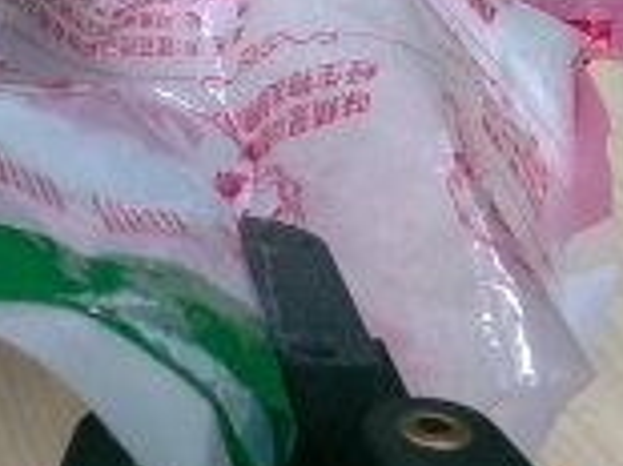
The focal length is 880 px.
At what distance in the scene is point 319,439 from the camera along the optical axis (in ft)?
0.26

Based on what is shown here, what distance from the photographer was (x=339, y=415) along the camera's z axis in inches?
3.17

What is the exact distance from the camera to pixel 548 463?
25.1cm

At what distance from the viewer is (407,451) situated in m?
0.07

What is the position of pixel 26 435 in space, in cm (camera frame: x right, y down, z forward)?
(-8.1, 5.8, 24.0)

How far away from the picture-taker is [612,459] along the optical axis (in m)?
0.25

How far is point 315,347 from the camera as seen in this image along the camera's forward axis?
0.271 feet

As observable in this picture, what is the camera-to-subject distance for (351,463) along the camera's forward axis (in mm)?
75

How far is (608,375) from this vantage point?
27.2cm

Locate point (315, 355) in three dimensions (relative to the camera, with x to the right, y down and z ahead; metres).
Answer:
(0.000, 0.011, 0.082)

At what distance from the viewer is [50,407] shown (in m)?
0.25
